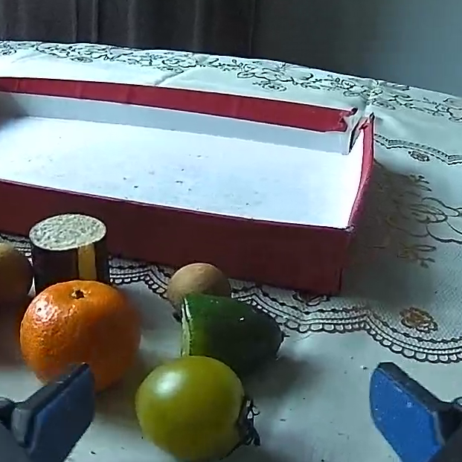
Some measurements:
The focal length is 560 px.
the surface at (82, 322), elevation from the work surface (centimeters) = 3.1
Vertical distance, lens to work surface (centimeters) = 14.9
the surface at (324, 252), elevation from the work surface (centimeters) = 2.3
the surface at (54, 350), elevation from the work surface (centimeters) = 2.4
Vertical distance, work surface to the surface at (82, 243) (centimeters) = 3.1
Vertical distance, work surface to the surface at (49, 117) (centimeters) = 0.0
